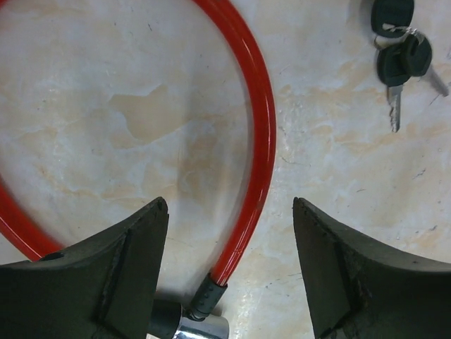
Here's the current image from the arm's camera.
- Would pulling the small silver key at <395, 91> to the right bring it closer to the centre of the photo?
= no
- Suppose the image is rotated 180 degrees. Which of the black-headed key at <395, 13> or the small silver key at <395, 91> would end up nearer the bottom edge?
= the black-headed key
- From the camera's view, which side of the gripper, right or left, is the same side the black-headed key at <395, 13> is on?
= right
